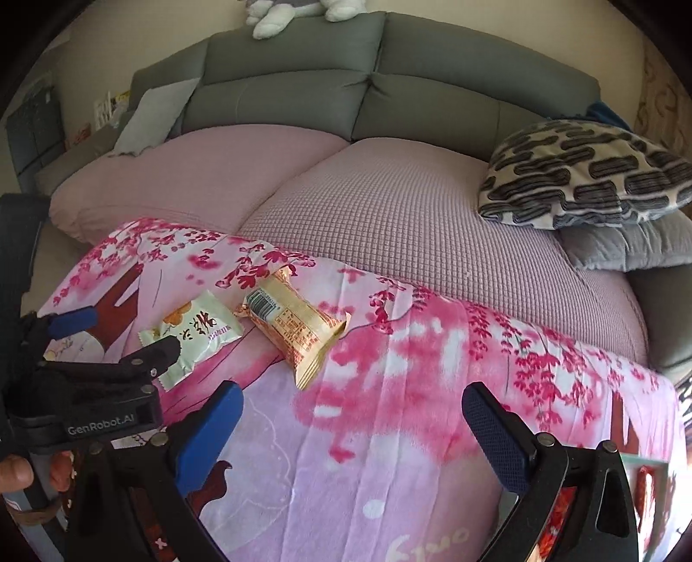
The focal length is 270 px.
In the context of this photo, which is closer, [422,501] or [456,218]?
[422,501]

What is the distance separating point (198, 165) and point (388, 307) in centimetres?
55.9

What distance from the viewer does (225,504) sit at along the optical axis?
13.0 centimetres

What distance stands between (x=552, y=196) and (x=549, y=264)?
0.324ft

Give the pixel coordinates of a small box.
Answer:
(649, 484)

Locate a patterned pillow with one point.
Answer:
(584, 172)

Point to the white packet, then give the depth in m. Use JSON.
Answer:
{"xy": [194, 333], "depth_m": 0.195}

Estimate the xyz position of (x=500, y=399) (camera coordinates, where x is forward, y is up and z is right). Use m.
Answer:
(0.190, -0.079, 0.126)

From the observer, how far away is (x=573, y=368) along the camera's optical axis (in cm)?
20.4

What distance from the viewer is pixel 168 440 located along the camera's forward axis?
6.2 centimetres

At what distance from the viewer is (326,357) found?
21.2cm

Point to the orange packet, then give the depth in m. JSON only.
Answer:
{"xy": [293, 328], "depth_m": 0.183}

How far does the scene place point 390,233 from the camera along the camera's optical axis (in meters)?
0.32

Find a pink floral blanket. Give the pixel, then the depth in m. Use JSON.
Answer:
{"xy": [389, 432], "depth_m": 0.176}

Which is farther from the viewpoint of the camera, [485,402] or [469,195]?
[469,195]

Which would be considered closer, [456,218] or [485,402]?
[485,402]

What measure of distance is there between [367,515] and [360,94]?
931 mm

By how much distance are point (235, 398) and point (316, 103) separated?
851 mm

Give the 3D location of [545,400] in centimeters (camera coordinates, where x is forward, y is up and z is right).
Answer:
(18.6, -8.8, 18.0)

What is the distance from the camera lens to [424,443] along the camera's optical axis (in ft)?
0.56

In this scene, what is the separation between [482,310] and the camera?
25.7 cm

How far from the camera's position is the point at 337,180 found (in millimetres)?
406
